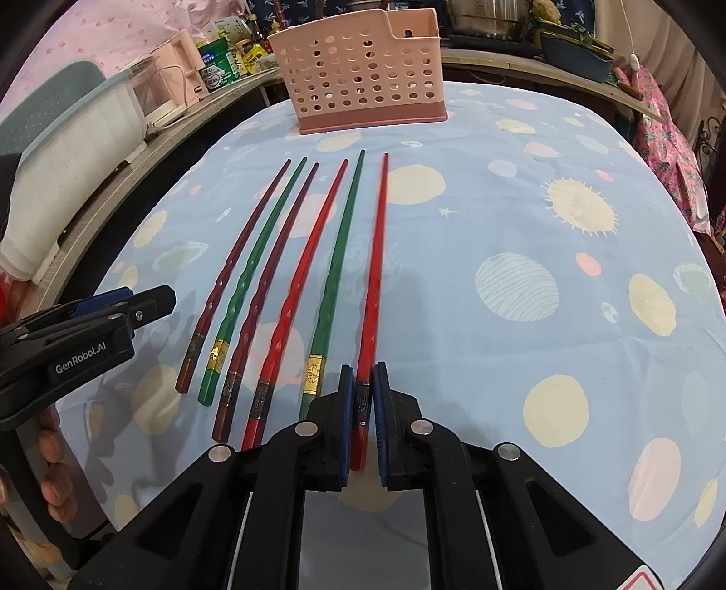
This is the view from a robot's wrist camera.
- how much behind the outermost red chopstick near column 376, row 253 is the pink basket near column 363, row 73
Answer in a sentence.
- How much farther the pink basket near column 363, row 73 is than the outermost red chopstick near column 376, row 253 from the camera: 0.060 m.
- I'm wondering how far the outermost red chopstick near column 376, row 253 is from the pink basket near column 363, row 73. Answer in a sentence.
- Measured in 3D, the distance from the pink basket near column 363, row 73 to the outermost red chopstick near column 376, row 253 is 0.228 m.
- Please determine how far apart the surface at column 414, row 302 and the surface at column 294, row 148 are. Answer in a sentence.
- The Euclidean distance from the surface at column 414, row 302 to the surface at column 294, row 148 measures 0.249 m.
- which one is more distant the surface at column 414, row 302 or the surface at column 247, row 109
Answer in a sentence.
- Of the surface at column 414, row 302 and the surface at column 247, row 109, the one with the larger depth is the surface at column 247, row 109.
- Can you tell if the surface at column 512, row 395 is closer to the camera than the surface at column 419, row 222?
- yes
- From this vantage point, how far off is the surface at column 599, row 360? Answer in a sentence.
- From the viewpoint of this photo, the surface at column 599, row 360 is 0.105 m away.
